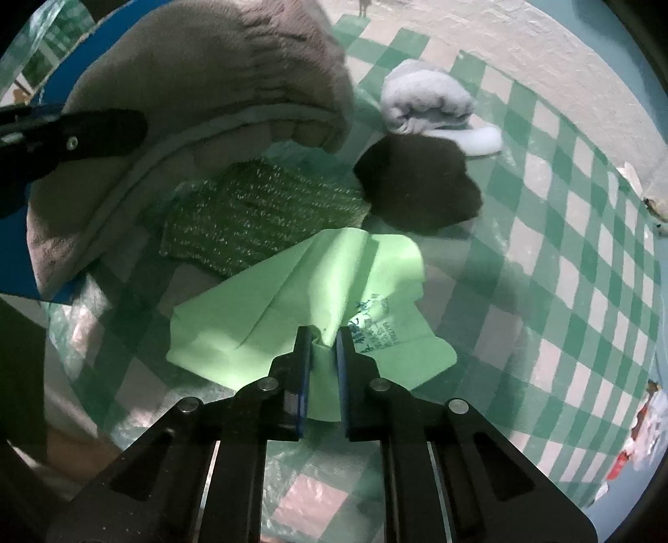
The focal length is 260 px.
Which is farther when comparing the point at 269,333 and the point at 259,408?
the point at 269,333

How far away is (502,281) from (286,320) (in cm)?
12.1

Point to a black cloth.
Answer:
[417,188]

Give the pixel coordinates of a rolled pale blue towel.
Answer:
(431,100)

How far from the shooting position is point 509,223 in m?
0.128

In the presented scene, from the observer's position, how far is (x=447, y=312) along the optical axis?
0.391ft

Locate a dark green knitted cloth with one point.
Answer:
(259, 217)

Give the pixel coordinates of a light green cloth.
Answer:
[301,288]

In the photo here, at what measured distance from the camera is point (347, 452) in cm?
10.4

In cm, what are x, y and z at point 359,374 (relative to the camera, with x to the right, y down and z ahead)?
(1.2, 3.5, 8.2)

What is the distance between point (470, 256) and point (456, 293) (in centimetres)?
2.2

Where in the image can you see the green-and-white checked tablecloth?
[563, 293]

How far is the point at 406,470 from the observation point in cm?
4.0

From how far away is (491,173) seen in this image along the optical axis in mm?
131

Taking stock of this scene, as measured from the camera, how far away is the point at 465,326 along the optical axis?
118 mm

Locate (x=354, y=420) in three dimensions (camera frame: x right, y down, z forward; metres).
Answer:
(0.009, 0.041, 0.061)

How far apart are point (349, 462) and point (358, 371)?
0.064 m

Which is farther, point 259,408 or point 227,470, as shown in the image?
point 259,408

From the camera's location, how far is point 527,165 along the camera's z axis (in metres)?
0.130

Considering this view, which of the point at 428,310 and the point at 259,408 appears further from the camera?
the point at 428,310

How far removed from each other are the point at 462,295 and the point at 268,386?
105mm

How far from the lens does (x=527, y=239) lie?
12.6 centimetres
